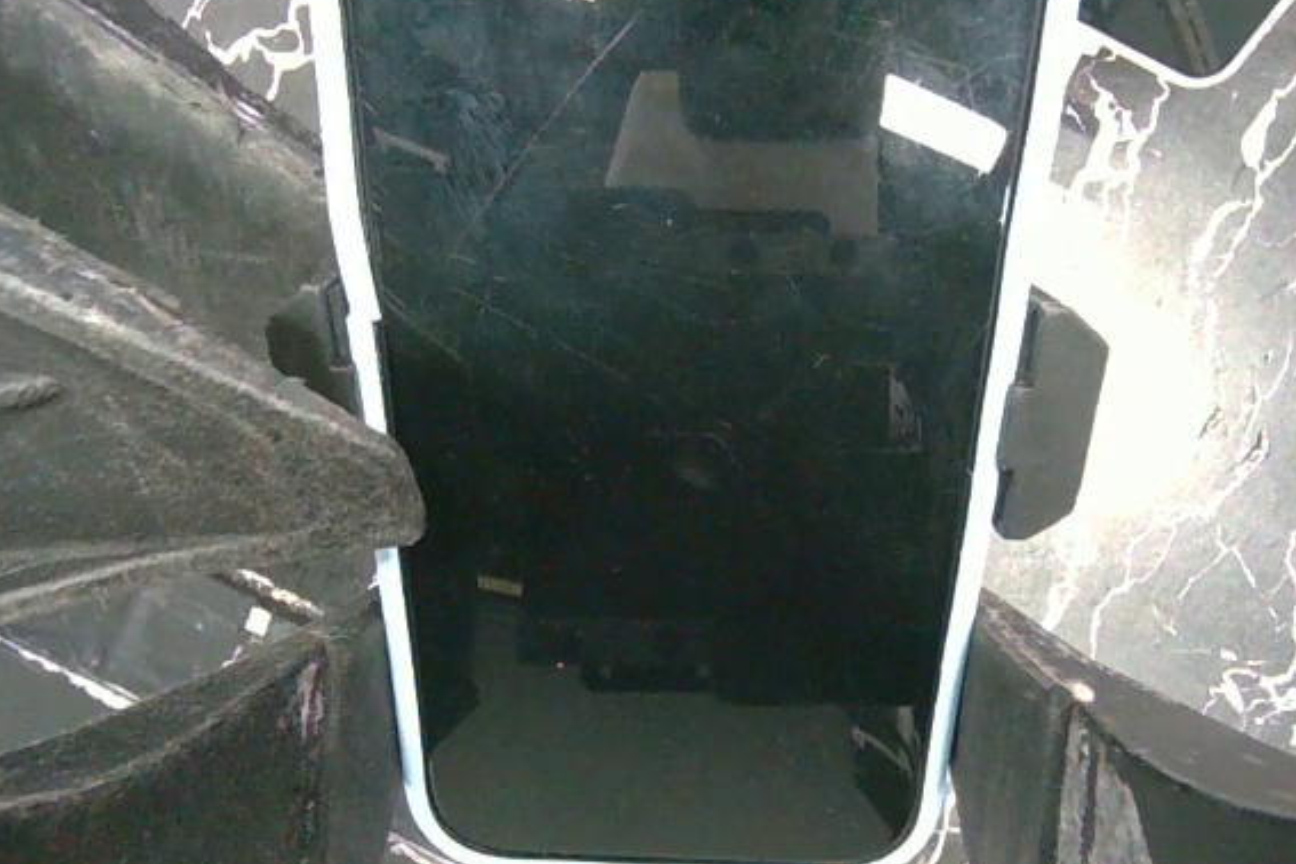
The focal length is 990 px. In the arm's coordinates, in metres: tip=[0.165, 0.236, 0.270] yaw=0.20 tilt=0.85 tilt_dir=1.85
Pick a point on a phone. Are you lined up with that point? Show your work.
Phone: at (686, 147)
Where the gripper would land, going straight down: (681, 605)
Gap right in the image ≈ 0.007 m
Gap up in the image ≈ 0.053 m
Image right, in the arm's axes = (cos(yaw), sin(yaw)) = (cos(0.20), sin(0.20)) = (0.980, 0.199)
Image up, in the arm's axes = (-sin(yaw), cos(yaw)) = (-0.199, 0.980)
Move = gap right × image right + gap up × image up = 0.007 × (0.980, 0.199) + 0.053 × (-0.199, 0.980) = (-0.004, 0.053) m
New position = tip + move = (0.165, 0.236) + (-0.004, 0.053) = (0.161, 0.289) m
Distance to move = √((-0.004)² + 0.053²) = 0.053 m
Lined up (within 0.02 m)? 0.053 ≥ 0.02, so no
